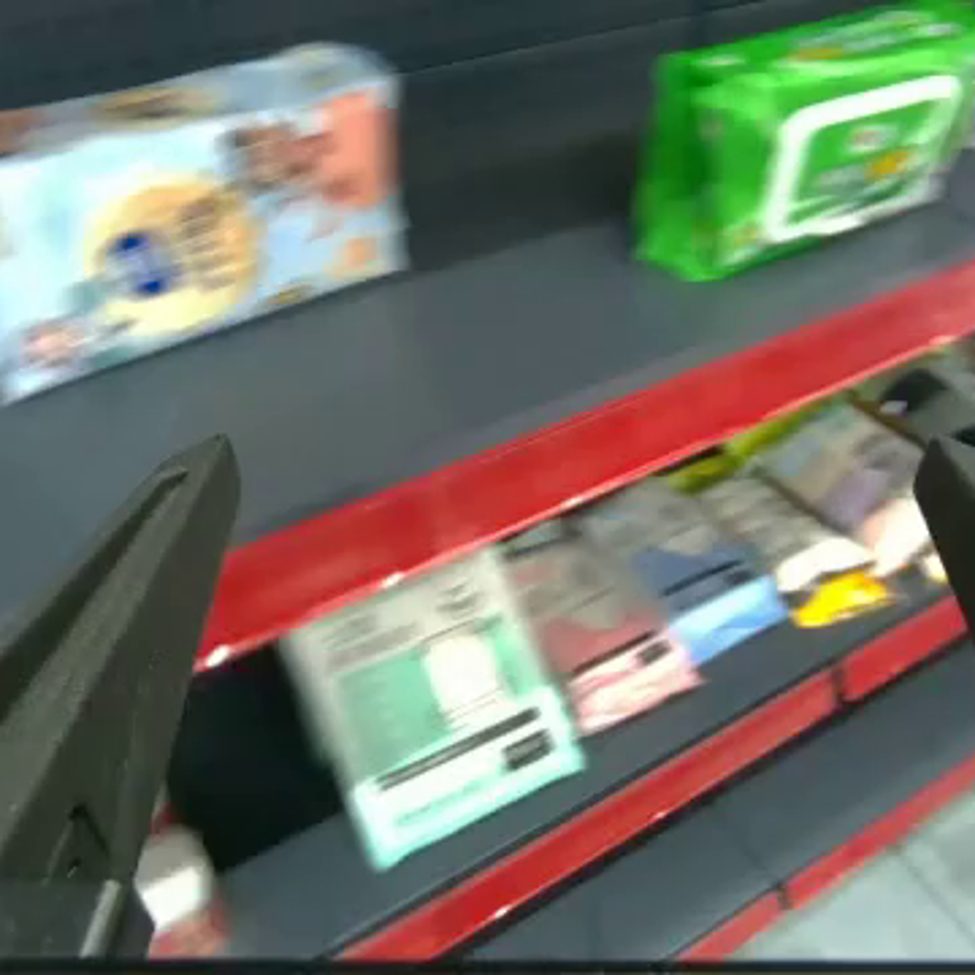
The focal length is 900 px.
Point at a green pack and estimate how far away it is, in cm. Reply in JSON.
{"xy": [816, 112], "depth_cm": 42.9}
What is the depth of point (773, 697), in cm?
78.1
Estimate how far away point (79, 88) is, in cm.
51.9
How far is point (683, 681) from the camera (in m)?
0.769
